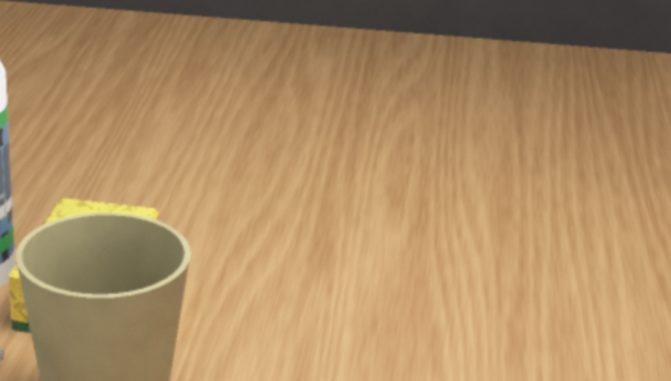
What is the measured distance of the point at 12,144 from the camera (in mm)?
1012

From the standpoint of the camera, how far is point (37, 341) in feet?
2.21

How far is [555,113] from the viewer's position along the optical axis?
1118 millimetres

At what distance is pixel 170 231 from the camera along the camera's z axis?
2.303 feet

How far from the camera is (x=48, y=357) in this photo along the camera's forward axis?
2.204ft

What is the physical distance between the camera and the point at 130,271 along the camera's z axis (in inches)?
28.46

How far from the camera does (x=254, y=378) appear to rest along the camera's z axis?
761mm

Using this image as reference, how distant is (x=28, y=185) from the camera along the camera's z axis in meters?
0.95

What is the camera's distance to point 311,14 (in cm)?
127.3
